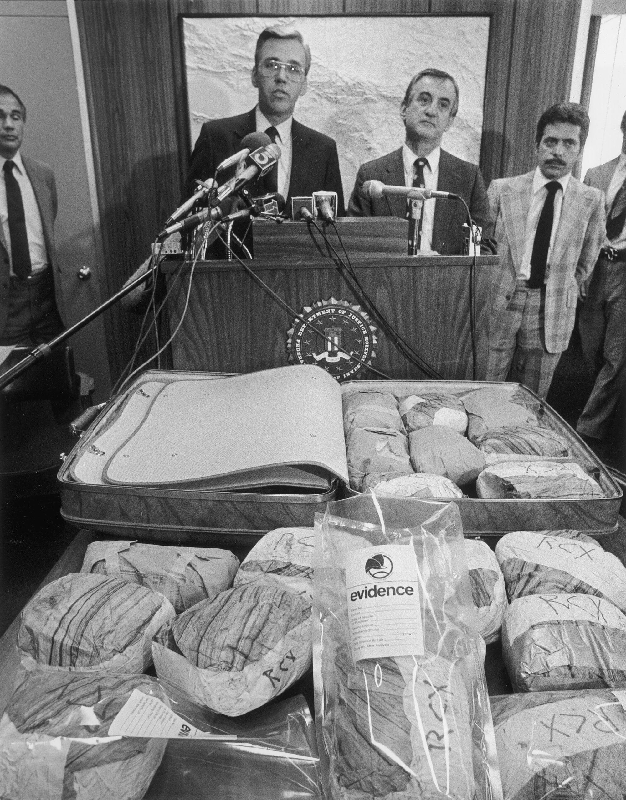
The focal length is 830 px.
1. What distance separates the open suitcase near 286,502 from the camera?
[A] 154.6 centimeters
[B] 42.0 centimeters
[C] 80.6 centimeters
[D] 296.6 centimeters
[A]
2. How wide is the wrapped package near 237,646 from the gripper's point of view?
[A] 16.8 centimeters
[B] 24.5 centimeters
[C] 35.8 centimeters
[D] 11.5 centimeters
[B]
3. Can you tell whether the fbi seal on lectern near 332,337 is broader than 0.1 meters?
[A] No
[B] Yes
[B]
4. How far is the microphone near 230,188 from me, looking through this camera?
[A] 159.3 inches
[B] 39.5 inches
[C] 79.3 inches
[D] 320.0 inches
[C]
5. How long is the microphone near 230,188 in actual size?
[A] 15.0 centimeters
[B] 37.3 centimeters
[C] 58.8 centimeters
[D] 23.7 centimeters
[B]
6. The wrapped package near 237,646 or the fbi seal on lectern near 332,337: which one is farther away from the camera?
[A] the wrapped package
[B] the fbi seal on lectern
[B]
